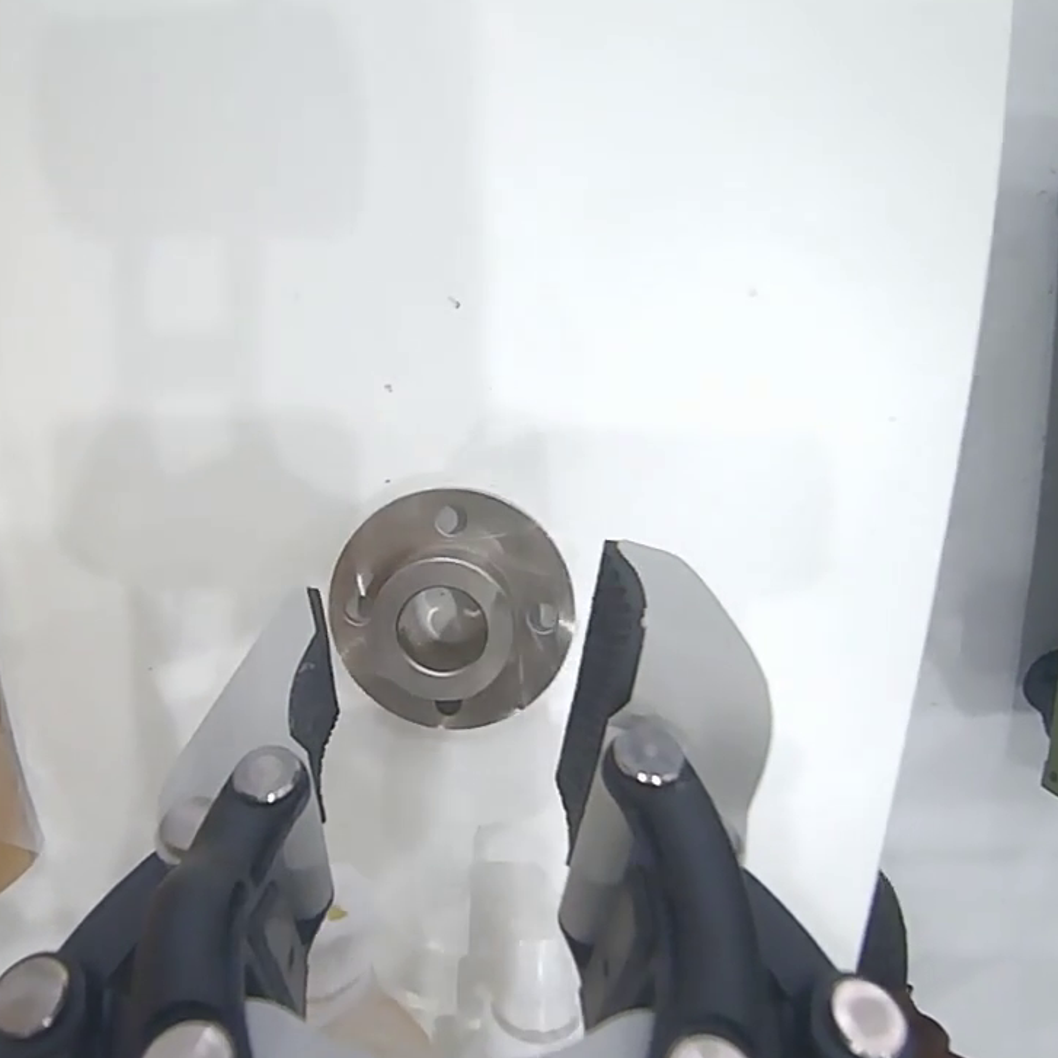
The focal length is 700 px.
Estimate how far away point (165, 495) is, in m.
0.164
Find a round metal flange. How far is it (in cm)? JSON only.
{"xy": [448, 591], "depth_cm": 14.4}
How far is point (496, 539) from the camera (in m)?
0.143
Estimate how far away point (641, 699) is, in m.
0.095
